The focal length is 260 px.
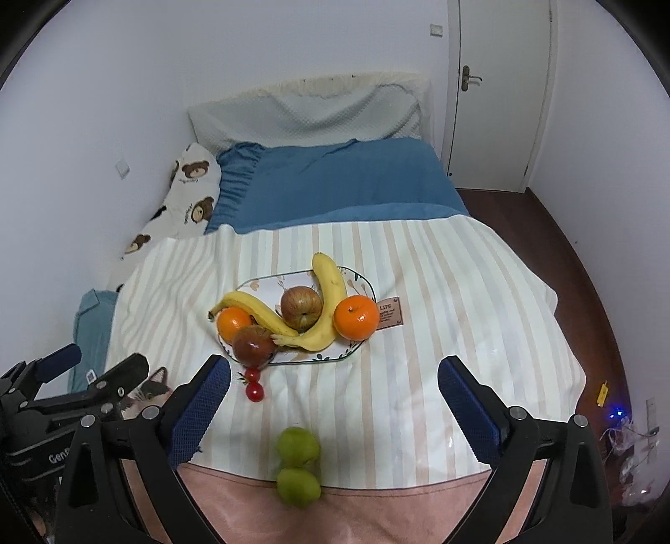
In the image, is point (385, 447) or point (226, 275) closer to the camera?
point (385, 447)

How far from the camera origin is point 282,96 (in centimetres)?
121.0

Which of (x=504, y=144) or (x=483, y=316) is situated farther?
(x=504, y=144)

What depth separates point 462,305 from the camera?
1.107 ft

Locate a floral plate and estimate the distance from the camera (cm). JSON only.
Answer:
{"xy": [264, 284], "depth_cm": 45.1}

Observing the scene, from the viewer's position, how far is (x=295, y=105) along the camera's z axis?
1.253m

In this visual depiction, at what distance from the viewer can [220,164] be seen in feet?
4.513

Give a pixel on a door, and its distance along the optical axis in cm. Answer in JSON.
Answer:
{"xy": [497, 93], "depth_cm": 109.0}

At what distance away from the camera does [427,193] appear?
103.0 centimetres

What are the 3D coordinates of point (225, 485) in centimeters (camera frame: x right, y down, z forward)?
(-14.8, 27.7, 25.0)

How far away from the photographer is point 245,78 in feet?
3.683

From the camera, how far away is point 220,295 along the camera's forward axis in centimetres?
44.4

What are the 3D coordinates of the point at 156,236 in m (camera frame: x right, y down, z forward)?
(-0.798, -0.214, 0.959)

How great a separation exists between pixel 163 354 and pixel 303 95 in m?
1.488

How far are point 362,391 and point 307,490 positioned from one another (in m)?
0.150

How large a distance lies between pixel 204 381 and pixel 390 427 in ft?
0.858

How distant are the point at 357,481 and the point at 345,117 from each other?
1626 millimetres

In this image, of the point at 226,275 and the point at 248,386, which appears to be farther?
the point at 226,275

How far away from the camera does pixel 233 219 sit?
1.083 m

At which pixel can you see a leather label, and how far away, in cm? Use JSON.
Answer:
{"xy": [391, 310], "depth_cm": 37.3}
